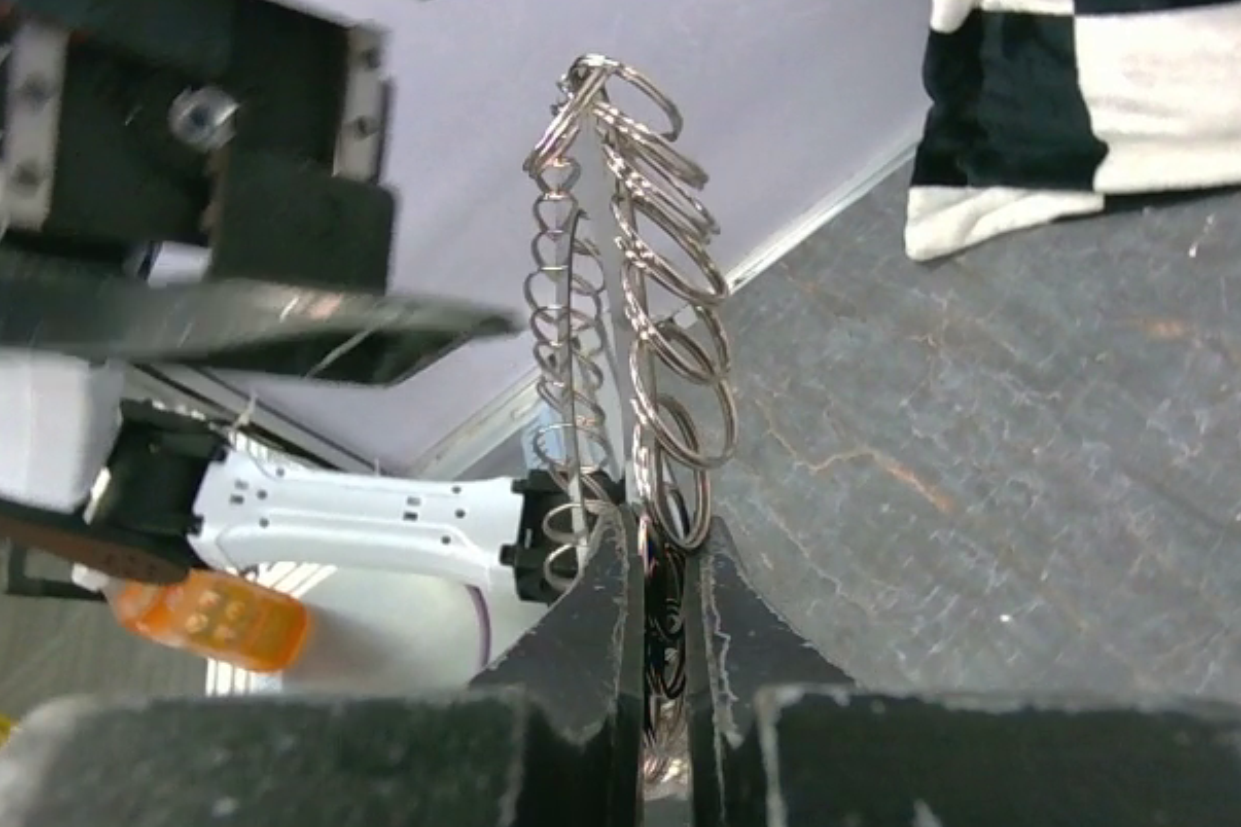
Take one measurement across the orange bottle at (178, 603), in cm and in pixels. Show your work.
True span ≈ 17.8 cm
Edges: (108, 582), (303, 642)
Span in pixels = √((303 − 108)² + (642 − 582)²) = 204 px
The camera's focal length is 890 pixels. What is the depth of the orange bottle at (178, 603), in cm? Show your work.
Depth = focal length × true span ÷ span in pixels = 890 × 17.8 ÷ 204 = 77.7 cm
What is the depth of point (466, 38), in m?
0.649
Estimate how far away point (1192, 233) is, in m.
0.549
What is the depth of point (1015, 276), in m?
0.608
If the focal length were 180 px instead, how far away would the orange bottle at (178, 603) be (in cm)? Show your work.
Depth = focal length × true span ÷ span in pixels = 180 × 17.8 ÷ 204 = 15.7 cm
